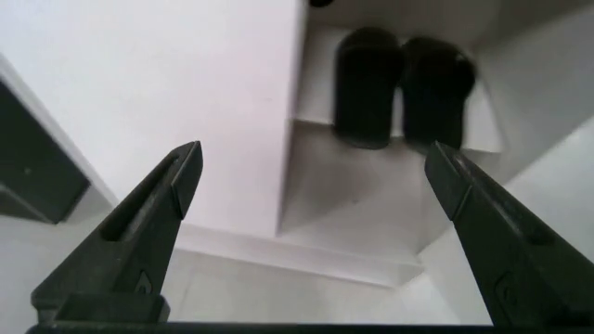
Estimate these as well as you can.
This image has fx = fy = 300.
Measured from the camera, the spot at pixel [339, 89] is 35.3 centimeters away.
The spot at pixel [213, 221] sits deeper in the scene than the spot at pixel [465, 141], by 13.1 centimeters.
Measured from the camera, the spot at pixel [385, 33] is 39.0 centimeters away.
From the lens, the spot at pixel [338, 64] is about 36.3 centimeters away.
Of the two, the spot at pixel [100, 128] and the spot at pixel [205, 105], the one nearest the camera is the spot at pixel [205, 105].
